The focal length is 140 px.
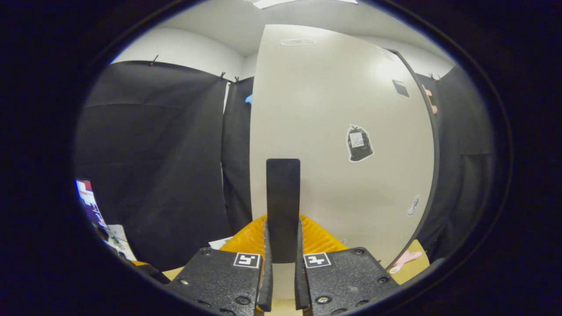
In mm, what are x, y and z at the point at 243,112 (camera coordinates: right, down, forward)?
(-290, -418, 984)

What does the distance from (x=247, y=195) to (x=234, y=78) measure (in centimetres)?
120.5

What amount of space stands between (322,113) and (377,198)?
13.4 cm

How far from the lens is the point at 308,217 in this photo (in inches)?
6.11

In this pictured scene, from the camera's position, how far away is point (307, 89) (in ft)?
0.503

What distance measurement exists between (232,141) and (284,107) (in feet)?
2.969

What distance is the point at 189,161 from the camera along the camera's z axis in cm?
78.5

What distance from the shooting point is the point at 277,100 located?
6.37 inches

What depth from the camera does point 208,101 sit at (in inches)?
34.87

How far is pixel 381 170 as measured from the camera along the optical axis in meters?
0.138

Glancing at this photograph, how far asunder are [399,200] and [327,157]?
125mm

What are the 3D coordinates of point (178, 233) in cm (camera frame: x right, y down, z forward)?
(-72.7, 57.3, 66.2)

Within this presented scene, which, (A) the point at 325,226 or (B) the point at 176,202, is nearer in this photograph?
(A) the point at 325,226

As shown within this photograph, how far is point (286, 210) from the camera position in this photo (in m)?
0.130

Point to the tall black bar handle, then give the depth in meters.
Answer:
(282, 206), 0.130 meters

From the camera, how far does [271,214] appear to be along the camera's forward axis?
13.2cm

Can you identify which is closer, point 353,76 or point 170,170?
point 353,76

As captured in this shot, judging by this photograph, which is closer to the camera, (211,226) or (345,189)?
(345,189)
